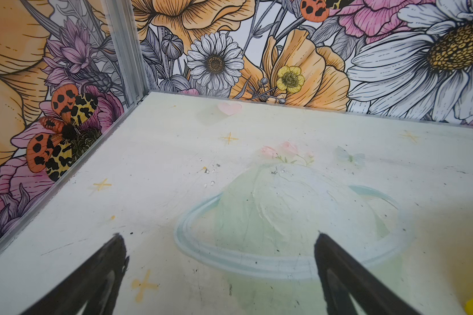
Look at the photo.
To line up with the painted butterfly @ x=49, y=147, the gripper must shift left.
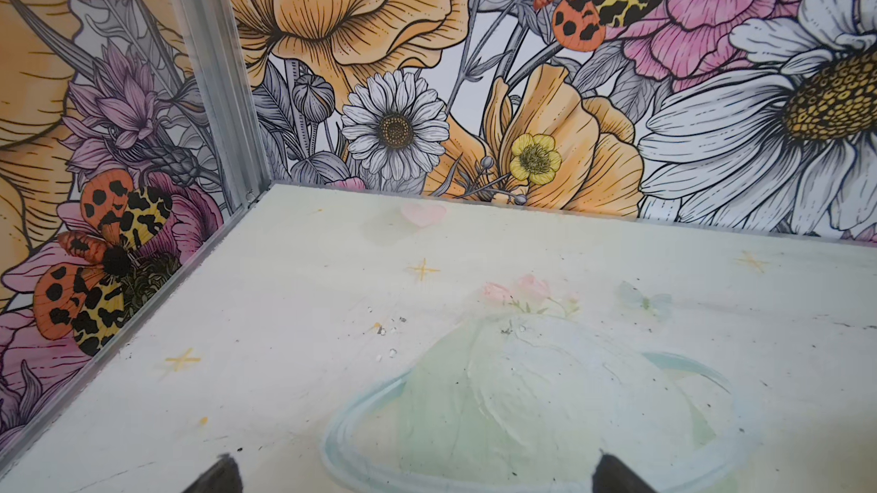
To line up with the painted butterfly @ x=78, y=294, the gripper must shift left.
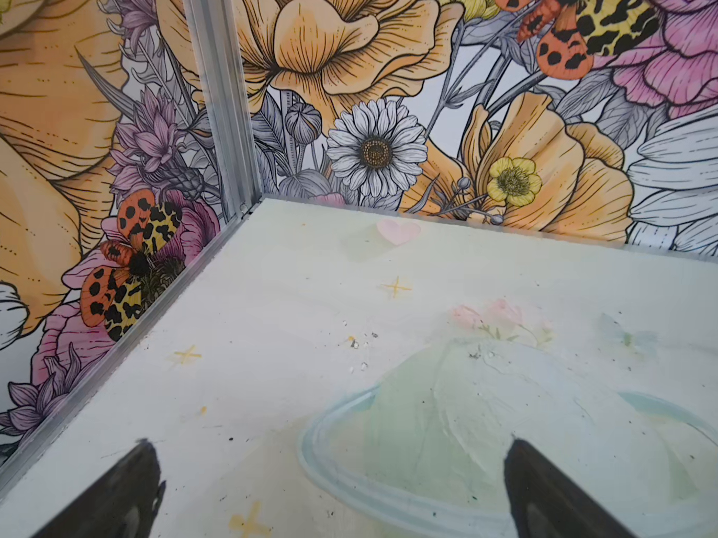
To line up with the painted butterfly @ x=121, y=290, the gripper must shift left.
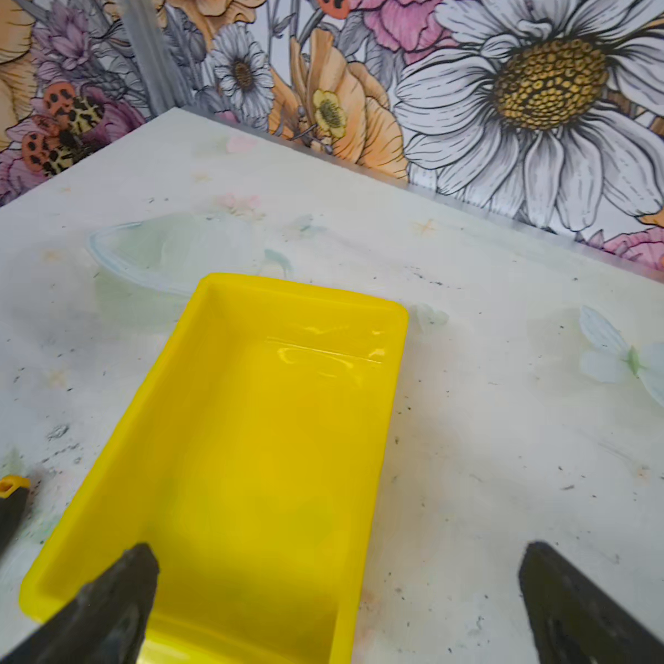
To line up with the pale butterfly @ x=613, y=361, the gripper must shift right.
